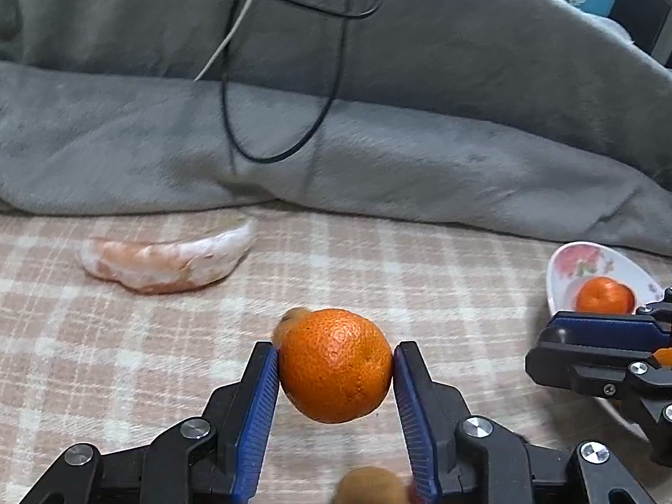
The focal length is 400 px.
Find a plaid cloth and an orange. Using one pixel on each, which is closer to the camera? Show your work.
Plaid cloth: at (15, 359), depth ≈ 14.9 cm
Orange: at (335, 356), depth ≈ 10.7 cm
Depths: 10.7 < 14.9
Closer to the camera: orange
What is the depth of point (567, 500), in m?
0.06
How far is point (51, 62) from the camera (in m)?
0.21
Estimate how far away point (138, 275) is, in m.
0.19
